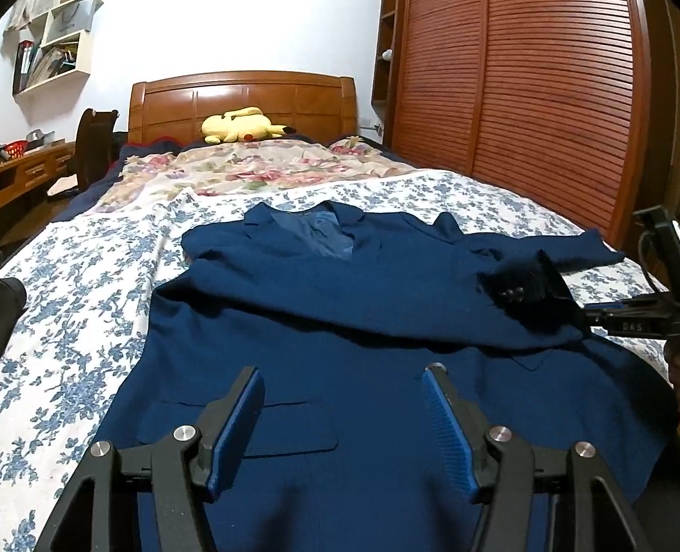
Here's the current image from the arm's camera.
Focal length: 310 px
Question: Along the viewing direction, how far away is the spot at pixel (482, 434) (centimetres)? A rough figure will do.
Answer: Seen from the camera, the spot at pixel (482, 434) lies at a depth of 7 centimetres.

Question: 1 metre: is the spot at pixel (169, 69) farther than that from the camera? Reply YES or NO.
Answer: YES

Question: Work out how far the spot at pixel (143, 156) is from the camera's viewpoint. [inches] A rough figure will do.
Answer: Along the camera's viewing axis, the spot at pixel (143, 156) is 47 inches out.

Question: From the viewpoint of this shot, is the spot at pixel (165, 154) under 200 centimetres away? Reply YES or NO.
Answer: YES

